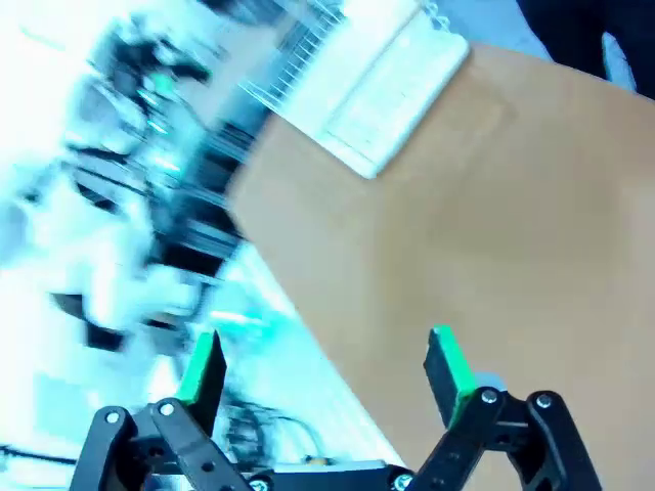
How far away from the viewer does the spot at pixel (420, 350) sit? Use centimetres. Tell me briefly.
It's 49.1 cm away.
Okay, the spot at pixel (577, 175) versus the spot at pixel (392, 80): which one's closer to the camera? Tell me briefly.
The spot at pixel (577, 175) is closer.
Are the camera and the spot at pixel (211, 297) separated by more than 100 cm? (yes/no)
no
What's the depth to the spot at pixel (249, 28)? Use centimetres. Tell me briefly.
It's about 196.2 cm away.
